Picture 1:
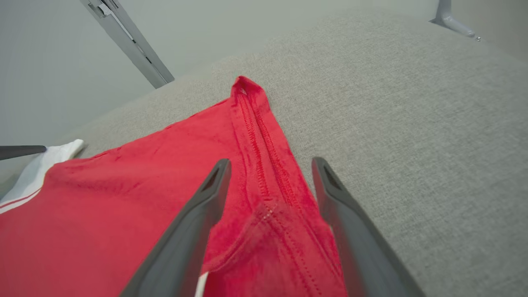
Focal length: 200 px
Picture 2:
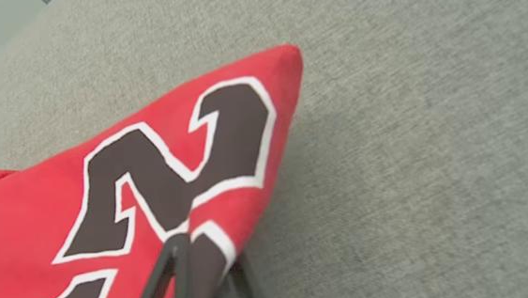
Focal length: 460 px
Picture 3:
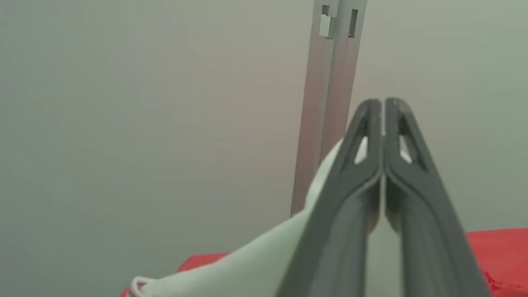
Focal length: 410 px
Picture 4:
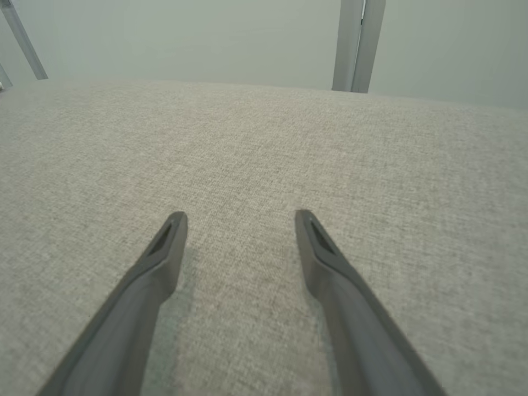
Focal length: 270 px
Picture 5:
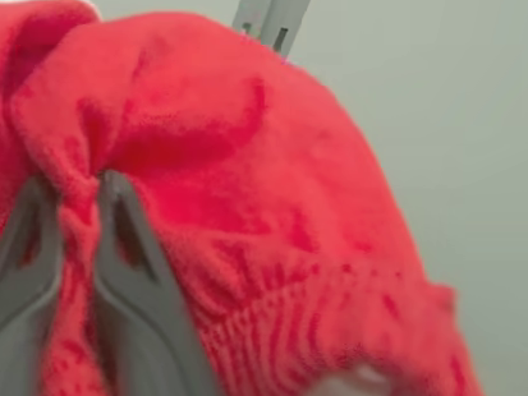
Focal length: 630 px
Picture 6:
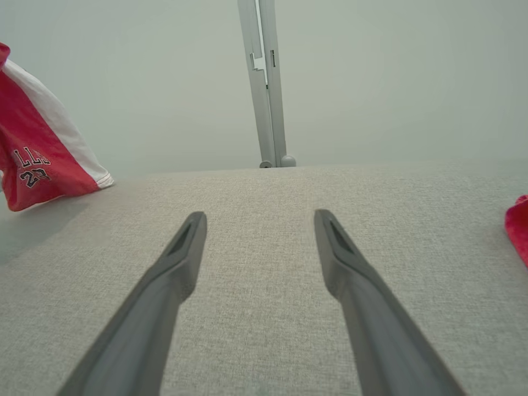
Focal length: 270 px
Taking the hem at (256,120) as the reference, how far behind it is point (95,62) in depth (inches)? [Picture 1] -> 15.3
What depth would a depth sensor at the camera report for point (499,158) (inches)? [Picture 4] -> 6.3
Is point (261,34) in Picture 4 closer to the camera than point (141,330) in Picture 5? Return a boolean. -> False
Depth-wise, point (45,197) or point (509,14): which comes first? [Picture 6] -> point (45,197)
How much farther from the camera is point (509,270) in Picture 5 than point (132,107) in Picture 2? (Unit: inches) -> 27.8
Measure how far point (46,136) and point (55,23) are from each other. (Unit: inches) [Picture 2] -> 4.6
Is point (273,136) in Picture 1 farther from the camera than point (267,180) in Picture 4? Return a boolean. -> True
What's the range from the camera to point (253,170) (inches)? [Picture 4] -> 6.1
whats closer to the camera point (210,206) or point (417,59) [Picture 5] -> point (210,206)
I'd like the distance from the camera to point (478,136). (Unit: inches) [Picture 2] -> 5.6
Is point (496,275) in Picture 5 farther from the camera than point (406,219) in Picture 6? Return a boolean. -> True
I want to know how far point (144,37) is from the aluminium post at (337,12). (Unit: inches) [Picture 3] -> 8.1
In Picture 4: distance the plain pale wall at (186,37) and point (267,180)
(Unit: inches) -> 24.8
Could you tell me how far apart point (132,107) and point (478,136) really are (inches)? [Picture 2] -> 5.7
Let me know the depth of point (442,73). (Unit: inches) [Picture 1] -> 6.9
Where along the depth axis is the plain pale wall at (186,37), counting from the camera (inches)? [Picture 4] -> 24.4
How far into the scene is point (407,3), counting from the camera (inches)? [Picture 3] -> 18.7
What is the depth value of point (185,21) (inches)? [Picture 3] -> 16.4
